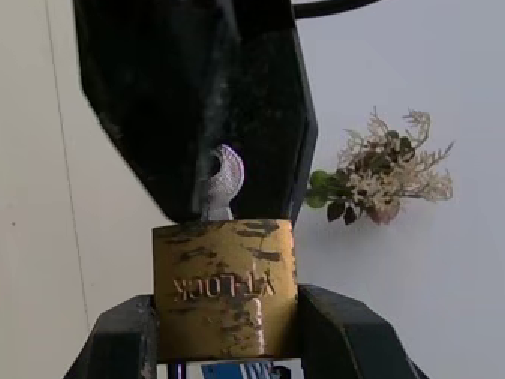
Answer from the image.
> Find the true width of the brass padlock. I need it in centimeters.
2.4 centimeters
